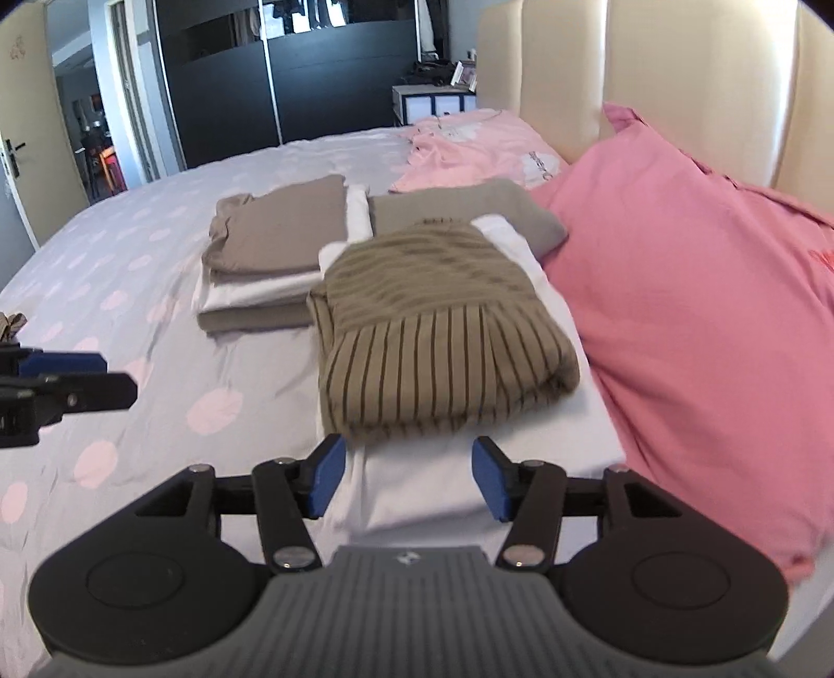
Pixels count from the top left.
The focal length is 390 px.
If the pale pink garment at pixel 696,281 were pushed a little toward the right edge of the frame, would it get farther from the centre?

Yes

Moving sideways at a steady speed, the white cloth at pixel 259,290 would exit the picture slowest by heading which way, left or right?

Right

